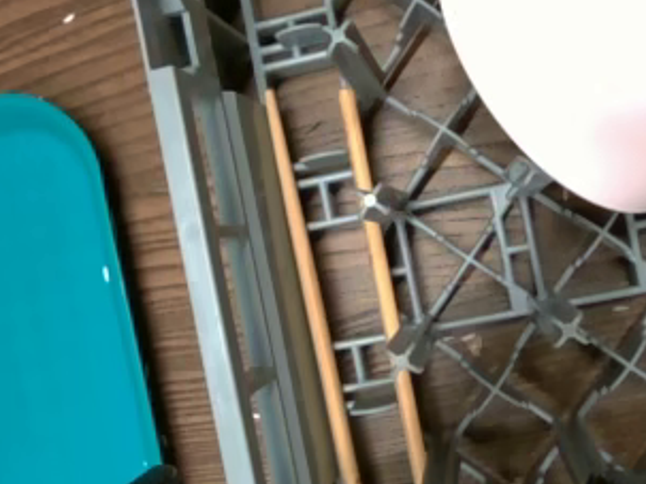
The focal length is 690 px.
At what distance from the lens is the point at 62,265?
34.1 centimetres

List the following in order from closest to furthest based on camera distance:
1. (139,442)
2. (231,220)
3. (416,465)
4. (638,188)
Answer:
(638,188)
(231,220)
(416,465)
(139,442)

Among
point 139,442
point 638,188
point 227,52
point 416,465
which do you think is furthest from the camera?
point 139,442

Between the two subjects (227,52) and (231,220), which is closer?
(231,220)

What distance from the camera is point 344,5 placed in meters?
0.306

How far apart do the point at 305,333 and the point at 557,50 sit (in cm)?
15.1

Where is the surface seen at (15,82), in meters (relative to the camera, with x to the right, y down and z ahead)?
(-0.148, -0.077, 0.350)

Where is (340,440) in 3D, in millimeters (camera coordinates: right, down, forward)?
(8, 82, 284)

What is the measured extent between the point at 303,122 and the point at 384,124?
3.8cm

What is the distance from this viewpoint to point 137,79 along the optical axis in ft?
1.103

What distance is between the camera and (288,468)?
25.3 centimetres

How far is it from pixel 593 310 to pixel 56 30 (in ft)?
0.924

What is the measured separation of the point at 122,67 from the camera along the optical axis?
33.8cm

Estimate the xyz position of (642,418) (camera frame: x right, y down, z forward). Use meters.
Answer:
(0.137, 0.076, 0.283)

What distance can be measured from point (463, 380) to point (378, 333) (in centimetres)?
4.2

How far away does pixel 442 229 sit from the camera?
29.6 centimetres

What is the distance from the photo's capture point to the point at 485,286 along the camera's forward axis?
0.292 m

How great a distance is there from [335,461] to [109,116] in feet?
0.629

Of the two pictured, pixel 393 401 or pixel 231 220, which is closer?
pixel 231 220

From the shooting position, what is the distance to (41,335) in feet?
1.126

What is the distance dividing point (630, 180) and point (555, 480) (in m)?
0.155

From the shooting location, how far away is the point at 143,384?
31.9cm
